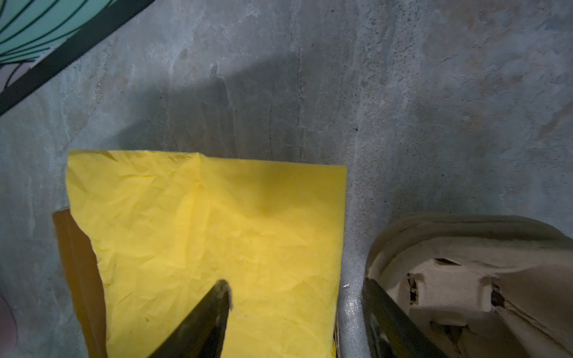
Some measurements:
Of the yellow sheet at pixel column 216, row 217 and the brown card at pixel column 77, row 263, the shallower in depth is the yellow sheet.
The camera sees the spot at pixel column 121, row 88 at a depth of 206 mm.
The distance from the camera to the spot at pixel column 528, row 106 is 136 mm.
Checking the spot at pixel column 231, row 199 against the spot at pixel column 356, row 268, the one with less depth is the spot at pixel column 231, row 199.
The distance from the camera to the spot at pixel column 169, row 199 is 139 mm.
